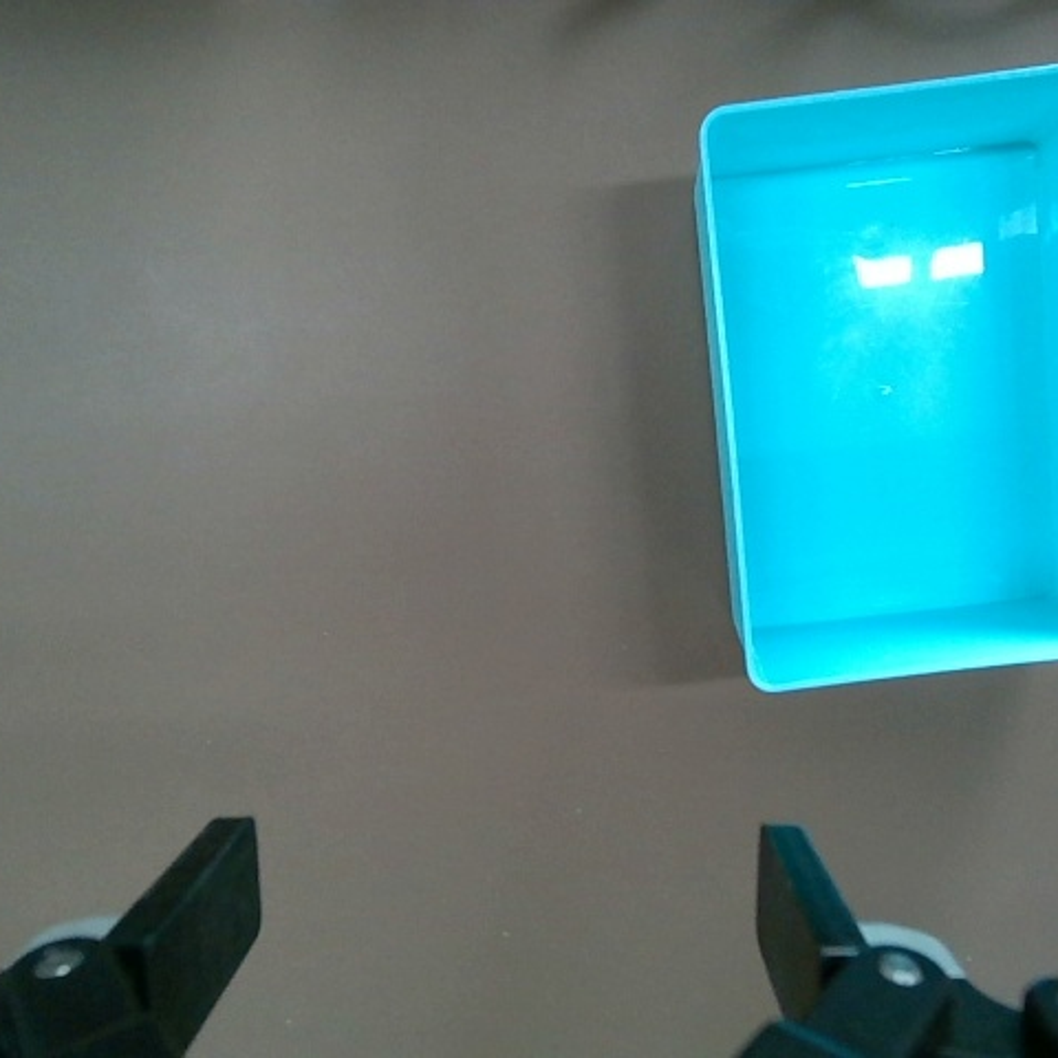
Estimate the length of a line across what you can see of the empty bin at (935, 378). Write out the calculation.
Actual span ≈ 31.7 cm
Edges: (922, 83), (977, 666)
Span in pixels = sqrt((977 - 922)^2 + (666 - 83)^2) = 586 px
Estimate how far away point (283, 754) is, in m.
0.604
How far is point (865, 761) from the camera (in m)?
0.598
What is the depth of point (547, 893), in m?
0.616
